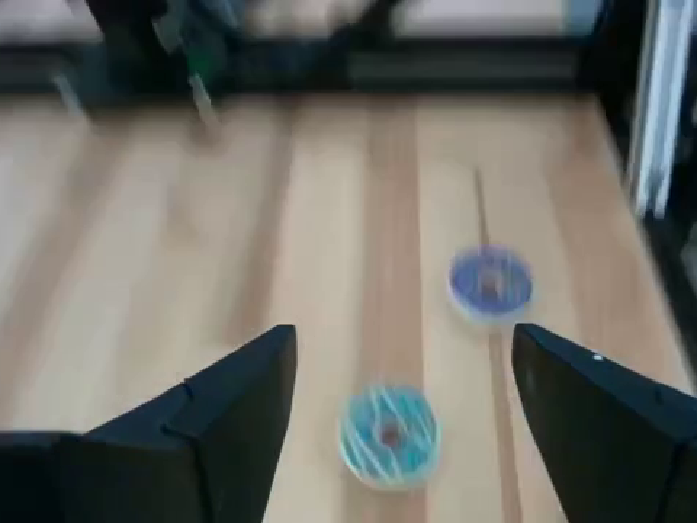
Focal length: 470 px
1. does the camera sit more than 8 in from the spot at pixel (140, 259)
Yes
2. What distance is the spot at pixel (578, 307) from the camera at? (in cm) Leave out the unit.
26.7
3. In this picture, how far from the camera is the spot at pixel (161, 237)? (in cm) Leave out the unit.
31.7
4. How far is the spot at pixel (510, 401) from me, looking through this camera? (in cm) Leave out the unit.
24.0
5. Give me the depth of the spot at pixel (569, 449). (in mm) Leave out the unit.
80
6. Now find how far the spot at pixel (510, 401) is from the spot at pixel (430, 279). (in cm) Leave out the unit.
8.3
